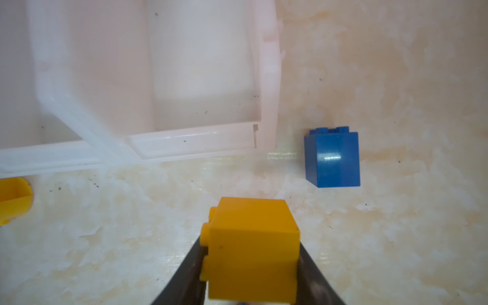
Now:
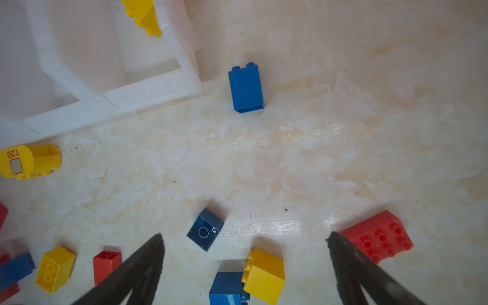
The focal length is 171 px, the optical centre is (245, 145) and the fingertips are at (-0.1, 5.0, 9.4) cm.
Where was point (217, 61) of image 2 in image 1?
[284, 108]
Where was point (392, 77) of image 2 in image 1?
out of view
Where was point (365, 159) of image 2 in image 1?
[461, 263]
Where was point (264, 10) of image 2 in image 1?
[354, 56]
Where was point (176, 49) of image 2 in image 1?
[270, 102]
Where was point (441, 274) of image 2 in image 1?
out of view
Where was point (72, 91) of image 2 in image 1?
[76, 129]
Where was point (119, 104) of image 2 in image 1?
[146, 152]
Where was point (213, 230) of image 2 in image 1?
out of view
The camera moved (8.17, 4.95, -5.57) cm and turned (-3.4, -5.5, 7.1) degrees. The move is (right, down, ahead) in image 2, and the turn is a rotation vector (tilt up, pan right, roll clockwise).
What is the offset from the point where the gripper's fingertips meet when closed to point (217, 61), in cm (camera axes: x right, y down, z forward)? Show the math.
In image 1: (284, 108)
Lens distortion: small
Corrected for the turn = (284, 108) rotated by (3.4, 5.5, -7.1) degrees = (297, 90)
Shift in x = 297 - 217 = 80 px
Pixels from centre = 297 - 245 = 52 px
Depth = (focal length * move right - pixels from centre * move ahead) / shift = (171 * 8.17 - 52 * (-5.57)) / 80 = (1397.07 - (-289.64)) / 80 = 1686.71 / 80 = 21.1 cm
Right of the camera: about -3.4 cm
Down from the camera: about -9.7 cm
Offset = (right, down, depth) - fingertips = (-3.4, -9.7, 21.1) - (-0.1, 5.0, 9.4) = (-3.3, -14.7, 11.7) cm
Between the fingers? no
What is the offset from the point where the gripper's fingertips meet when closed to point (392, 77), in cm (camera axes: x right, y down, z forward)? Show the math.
In image 1: out of view, so can't triangulate
Estimated depth: about 18.4 cm
Right of the camera: about 15.8 cm
Down from the camera: about -6.8 cm
Offset = (right, down, depth) - fingertips = (15.8, -6.8, 18.4) - (-0.1, 5.0, 9.4) = (15.9, -11.8, 9.0) cm
Between the fingers? no
